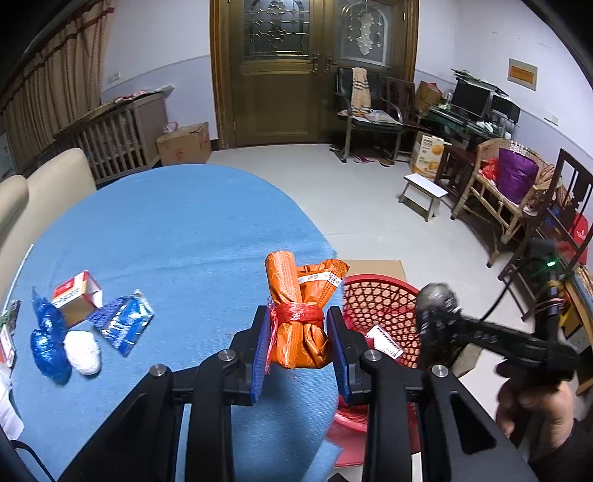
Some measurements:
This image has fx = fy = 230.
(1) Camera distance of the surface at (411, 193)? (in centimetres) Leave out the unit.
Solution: 144.2
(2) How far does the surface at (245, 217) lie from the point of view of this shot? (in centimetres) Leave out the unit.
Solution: 37.9
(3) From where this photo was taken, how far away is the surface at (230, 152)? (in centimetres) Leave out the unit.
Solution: 225.0
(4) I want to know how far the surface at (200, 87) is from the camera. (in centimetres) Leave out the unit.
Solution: 172.7
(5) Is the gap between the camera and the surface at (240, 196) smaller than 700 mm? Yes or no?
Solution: yes
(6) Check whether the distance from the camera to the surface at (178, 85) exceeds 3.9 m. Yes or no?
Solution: no
